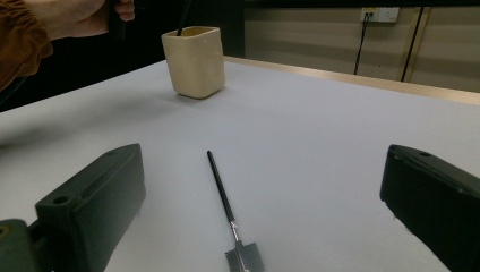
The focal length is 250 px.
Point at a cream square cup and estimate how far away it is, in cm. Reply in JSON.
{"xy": [194, 50], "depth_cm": 39.4}
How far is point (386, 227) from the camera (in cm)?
19.9
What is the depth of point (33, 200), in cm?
26.4
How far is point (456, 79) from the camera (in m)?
1.184
